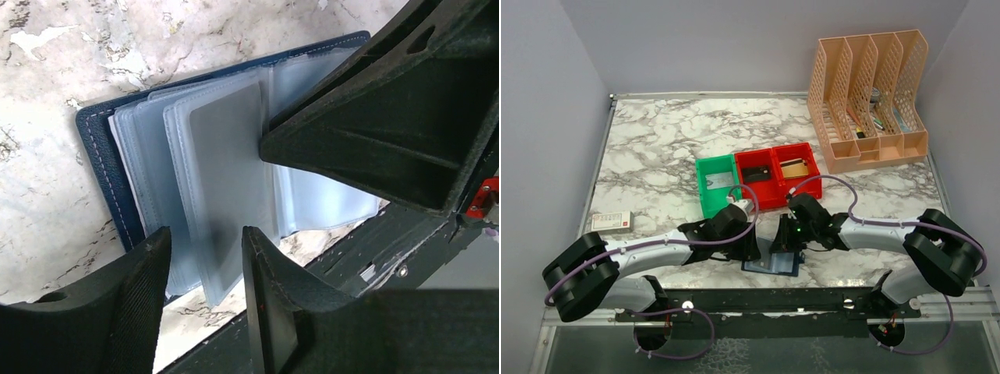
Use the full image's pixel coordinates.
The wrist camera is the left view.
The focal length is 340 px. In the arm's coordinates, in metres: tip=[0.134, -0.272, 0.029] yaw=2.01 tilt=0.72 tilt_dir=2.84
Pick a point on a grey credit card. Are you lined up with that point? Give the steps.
Grey credit card: pixel (224, 156)
Going straight down, the gripper lands at: (207, 233)
Offset right in the picture ≈ 0.011 m
Offset up in the picture ≈ 0.032 m
Picture right, in the arm's axes = (cos(yaw), sin(yaw)) = (cos(2.01), sin(2.01)) = (-0.425, 0.905)
Picture up, in the arm's axes = (-sin(yaw), cos(yaw)) = (-0.905, -0.425)
Move = offset right * picture right + offset up * picture up = 0.011 * (-0.425, 0.905) + 0.032 * (-0.905, -0.425) = (-0.034, -0.004) m
New position = tip + move = (0.134, -0.272) + (-0.034, -0.004) = (0.100, -0.276) m
Distance to move = sqrt((-0.034)^2 + (-0.004)^2) = 0.034 m
Lined up (within 0.02 m)? 0.034 >= 0.02, so no
